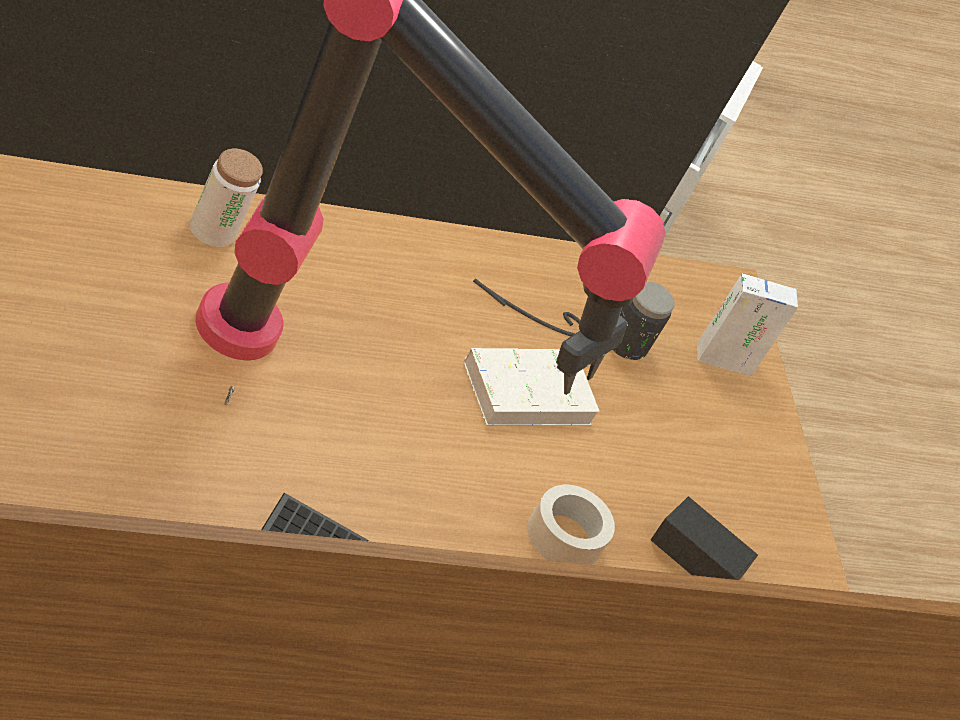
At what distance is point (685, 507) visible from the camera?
12.627ft

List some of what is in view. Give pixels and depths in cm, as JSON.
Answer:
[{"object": "book", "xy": [527, 388], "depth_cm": 391.7}, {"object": "jar", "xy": [226, 197], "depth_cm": 383.8}]

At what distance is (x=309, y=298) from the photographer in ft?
12.857

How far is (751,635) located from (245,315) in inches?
36.86

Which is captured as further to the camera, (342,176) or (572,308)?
(342,176)

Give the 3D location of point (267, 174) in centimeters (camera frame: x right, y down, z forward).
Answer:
(-34.9, -30.4, 448.2)

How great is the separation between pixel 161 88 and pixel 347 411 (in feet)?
2.528

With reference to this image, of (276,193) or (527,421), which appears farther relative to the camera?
(527,421)

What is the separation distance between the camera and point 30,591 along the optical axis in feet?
9.524

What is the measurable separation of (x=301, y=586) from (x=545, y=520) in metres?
0.817

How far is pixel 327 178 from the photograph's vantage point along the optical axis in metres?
3.593

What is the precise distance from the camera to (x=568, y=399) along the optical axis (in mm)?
3933

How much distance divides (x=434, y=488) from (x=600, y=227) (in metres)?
0.496

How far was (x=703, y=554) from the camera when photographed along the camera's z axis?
3.809 metres

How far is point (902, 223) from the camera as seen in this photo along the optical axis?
6.064 meters

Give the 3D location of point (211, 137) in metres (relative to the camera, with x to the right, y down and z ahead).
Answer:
(-0.432, -0.358, 4.396)

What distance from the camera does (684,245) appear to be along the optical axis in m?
5.737

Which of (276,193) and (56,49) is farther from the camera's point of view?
(56,49)
